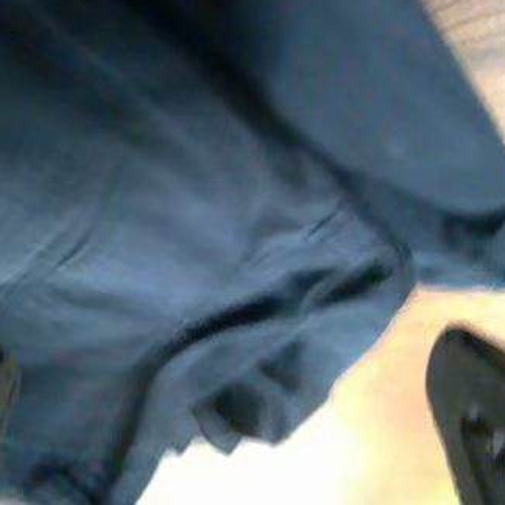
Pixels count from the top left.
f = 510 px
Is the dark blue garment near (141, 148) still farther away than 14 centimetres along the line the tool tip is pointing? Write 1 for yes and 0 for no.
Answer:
0
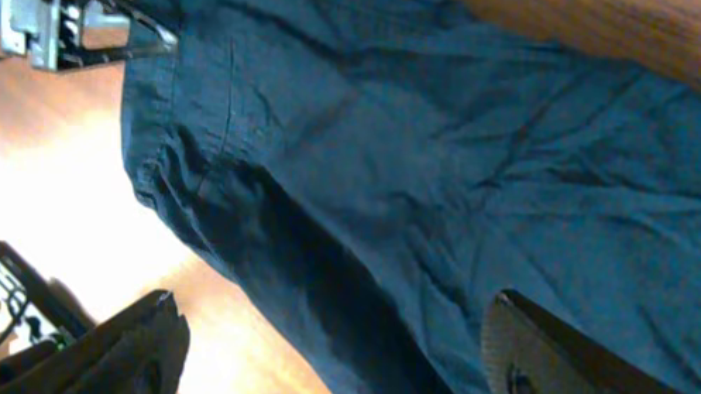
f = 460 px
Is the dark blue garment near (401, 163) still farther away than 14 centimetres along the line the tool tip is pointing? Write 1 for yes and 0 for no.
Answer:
1
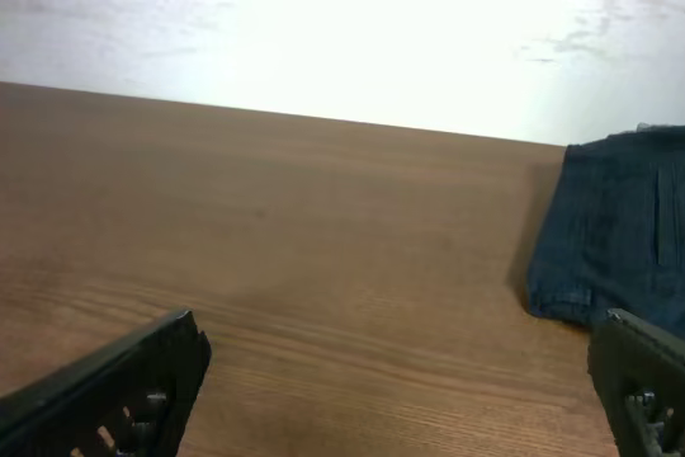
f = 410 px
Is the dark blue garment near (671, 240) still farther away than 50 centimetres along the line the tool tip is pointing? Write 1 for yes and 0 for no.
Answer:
0
